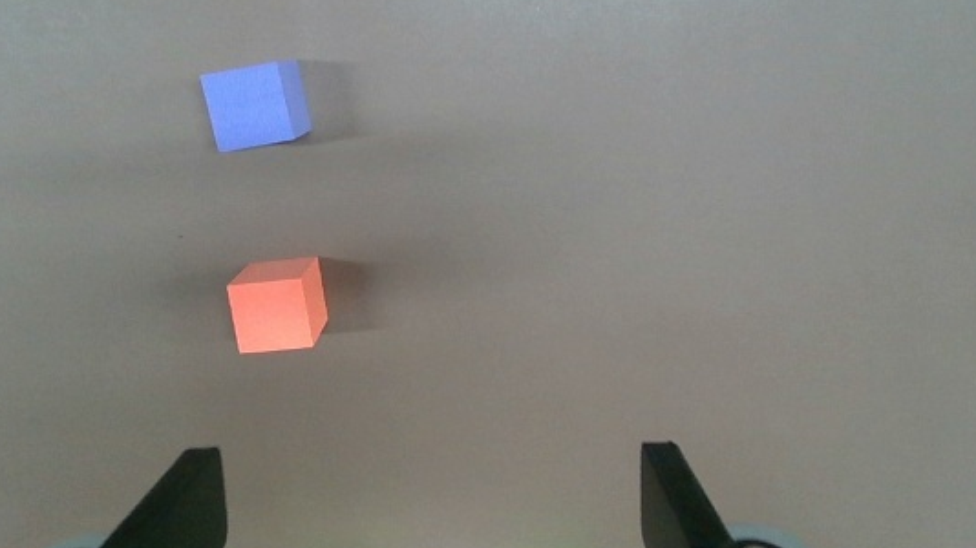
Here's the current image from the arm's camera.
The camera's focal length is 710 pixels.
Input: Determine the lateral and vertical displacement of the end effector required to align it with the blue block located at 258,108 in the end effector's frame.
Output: Move 15.2 cm left and 8.4 cm up.
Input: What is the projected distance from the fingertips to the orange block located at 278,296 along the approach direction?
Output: 40.9 cm from the fingertips.
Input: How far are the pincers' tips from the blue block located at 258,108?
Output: roughly 41.8 cm
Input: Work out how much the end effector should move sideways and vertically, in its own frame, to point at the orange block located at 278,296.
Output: It's 15.0 cm left and 6.8 cm down.
